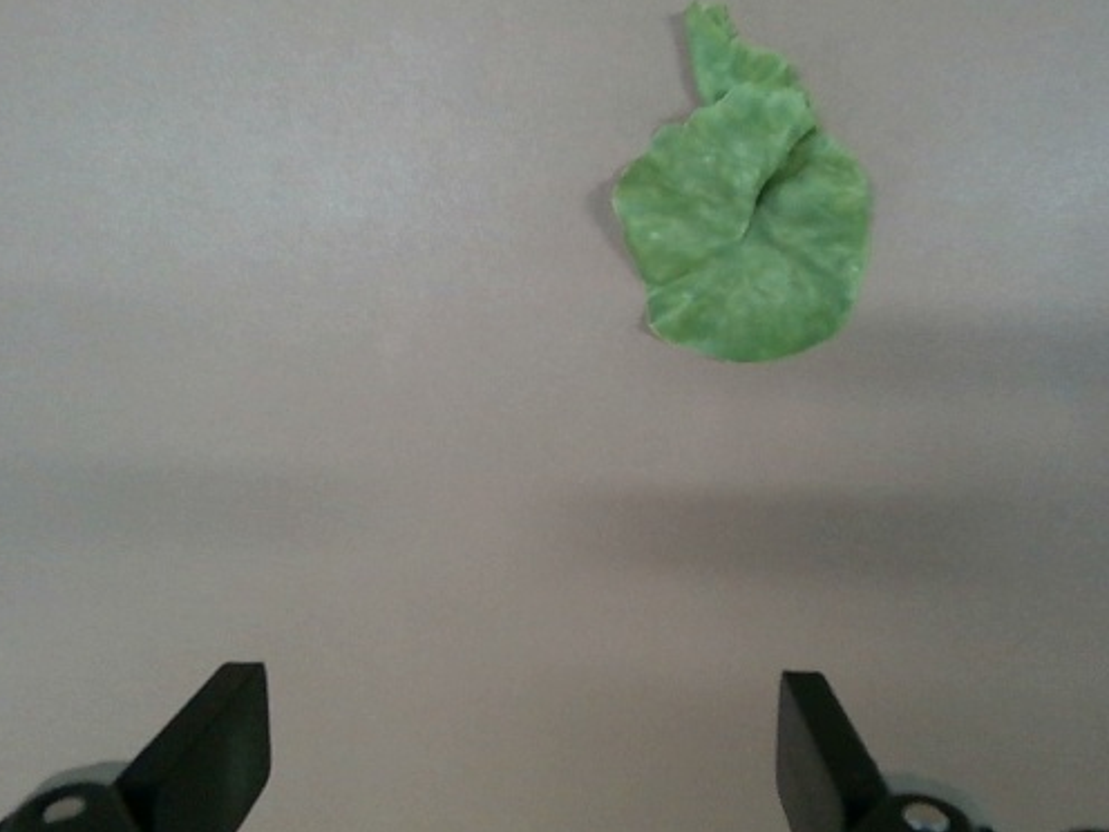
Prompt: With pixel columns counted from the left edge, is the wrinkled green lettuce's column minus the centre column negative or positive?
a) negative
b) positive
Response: b)

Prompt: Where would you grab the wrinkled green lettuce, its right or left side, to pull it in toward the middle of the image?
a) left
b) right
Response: a)

